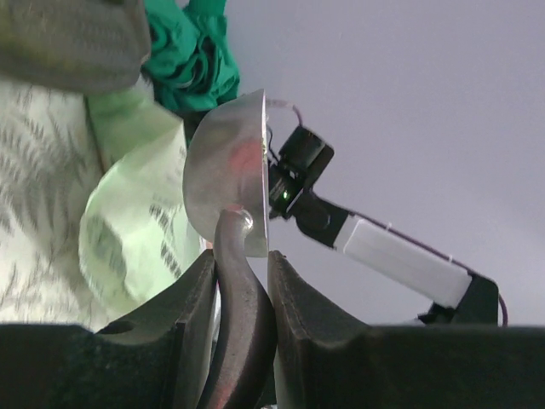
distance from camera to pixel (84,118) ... 373 mm
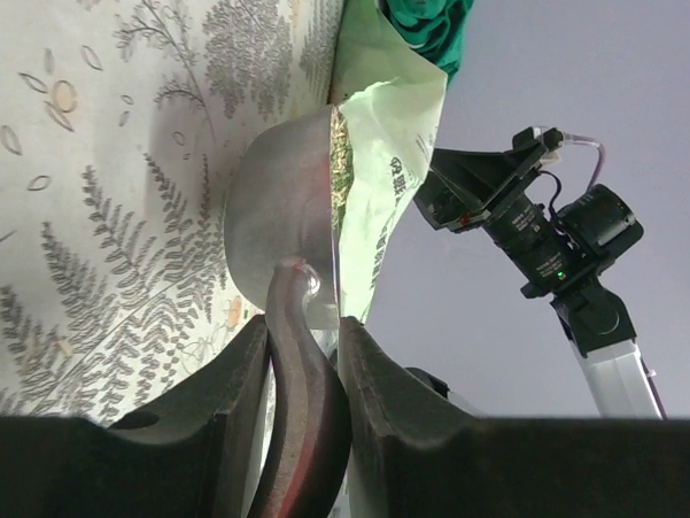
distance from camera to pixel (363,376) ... 95 mm
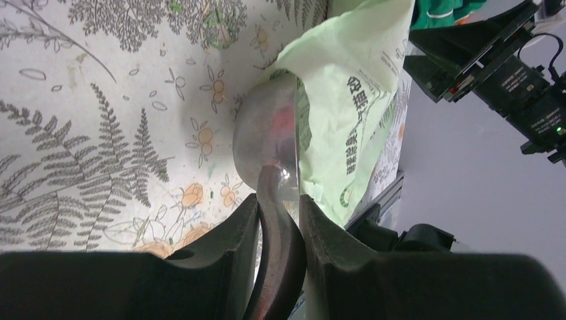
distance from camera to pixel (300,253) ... 104 mm
